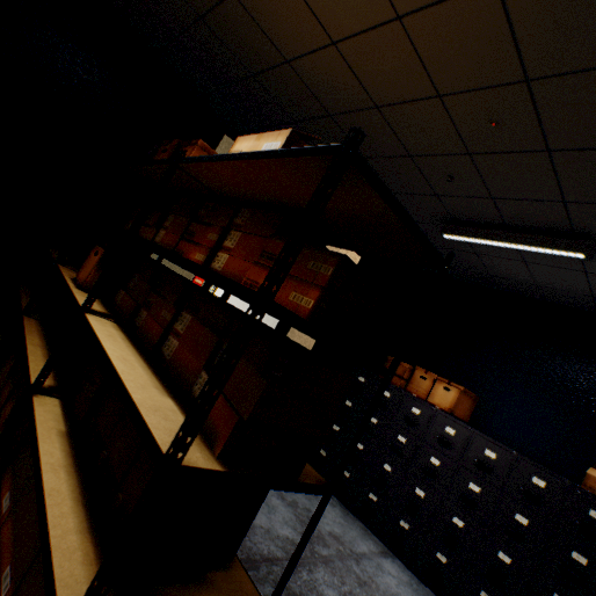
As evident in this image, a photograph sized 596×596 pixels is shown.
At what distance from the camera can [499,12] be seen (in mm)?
1559

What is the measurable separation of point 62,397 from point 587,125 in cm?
291

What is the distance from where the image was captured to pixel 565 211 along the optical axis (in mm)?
2470

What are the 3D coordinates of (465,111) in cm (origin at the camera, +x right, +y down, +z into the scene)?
(100, -110, 215)

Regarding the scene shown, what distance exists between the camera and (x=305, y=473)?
1178mm

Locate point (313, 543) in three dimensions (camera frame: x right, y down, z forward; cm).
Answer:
(12, 186, 279)

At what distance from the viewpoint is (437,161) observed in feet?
8.96

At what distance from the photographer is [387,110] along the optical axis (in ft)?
8.26

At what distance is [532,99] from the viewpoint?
184cm

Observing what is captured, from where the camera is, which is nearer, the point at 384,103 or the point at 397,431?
the point at 384,103

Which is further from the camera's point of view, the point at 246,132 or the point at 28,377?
the point at 246,132

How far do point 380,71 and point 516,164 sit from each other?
104cm

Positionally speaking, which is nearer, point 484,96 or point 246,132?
point 484,96

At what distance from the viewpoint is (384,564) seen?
303 cm

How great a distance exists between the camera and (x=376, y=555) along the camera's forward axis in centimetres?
310

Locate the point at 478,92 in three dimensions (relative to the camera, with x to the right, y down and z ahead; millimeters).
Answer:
(989, -1125, 1983)

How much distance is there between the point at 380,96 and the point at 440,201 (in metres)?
1.17

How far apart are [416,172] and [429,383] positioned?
2.16 metres

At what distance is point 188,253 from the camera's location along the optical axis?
1918 millimetres

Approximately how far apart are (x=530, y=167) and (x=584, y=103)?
58 cm

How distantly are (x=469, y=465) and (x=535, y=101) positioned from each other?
284 cm

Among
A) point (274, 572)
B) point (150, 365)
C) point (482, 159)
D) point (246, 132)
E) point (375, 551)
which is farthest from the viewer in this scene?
point (246, 132)

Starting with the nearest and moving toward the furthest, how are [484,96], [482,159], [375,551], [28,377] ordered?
[28,377], [484,96], [482,159], [375,551]
